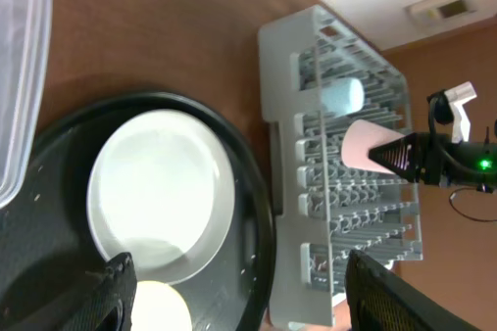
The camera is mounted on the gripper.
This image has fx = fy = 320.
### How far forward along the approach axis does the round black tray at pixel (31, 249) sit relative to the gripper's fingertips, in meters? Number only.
0.130

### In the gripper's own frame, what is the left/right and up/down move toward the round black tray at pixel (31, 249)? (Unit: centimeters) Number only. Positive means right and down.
(-17.5, 11.3)

